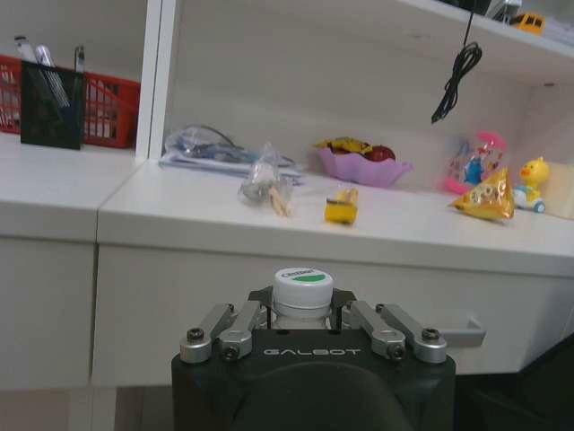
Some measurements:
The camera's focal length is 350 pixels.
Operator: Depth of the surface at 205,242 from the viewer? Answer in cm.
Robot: Roughly 27.4 cm from the viewpoint.
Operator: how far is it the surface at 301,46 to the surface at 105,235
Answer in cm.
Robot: Best guess: 69.4 cm.
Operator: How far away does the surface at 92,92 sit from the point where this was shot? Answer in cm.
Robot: Maybe 55.7 cm.
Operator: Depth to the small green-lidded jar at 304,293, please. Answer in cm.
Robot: Approximately 17.6 cm.
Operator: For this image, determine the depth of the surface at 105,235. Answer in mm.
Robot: 253 mm, roughly.
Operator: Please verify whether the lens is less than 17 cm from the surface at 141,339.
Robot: no
